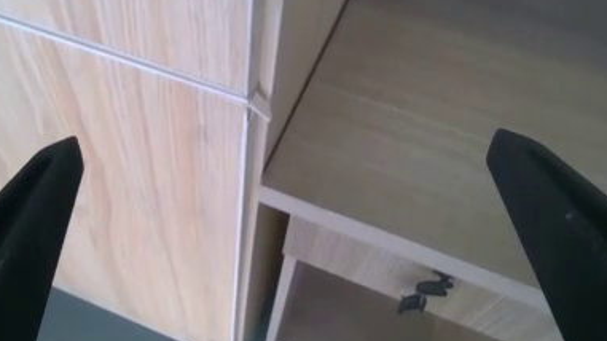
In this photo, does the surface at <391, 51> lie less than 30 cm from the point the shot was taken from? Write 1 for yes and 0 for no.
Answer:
0
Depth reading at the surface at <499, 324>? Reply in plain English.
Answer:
51.5 cm or so.
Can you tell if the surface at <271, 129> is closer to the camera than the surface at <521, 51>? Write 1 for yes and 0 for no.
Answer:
1
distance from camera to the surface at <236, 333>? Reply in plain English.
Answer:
Looks like 78.4 cm.
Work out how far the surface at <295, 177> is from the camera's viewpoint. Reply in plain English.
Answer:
Close to 44.6 cm.
